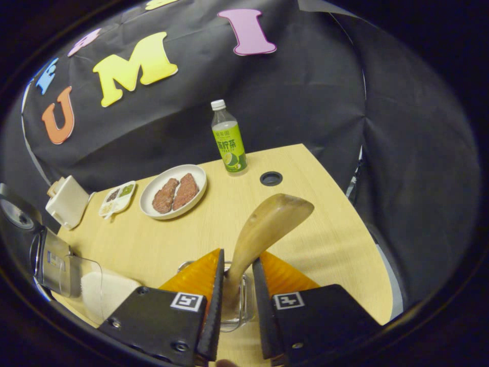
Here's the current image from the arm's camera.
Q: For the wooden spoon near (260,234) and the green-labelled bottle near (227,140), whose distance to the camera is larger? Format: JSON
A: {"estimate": "green-labelled bottle"}
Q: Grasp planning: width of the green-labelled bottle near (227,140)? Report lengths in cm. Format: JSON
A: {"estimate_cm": 6.0}
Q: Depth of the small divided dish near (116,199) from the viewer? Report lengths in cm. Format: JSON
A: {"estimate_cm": 46.5}
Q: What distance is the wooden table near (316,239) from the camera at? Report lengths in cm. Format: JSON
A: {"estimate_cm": 23.7}
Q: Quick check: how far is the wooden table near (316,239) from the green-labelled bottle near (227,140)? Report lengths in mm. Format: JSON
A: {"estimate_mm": 294}
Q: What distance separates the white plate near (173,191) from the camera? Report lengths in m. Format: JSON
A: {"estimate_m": 0.434}
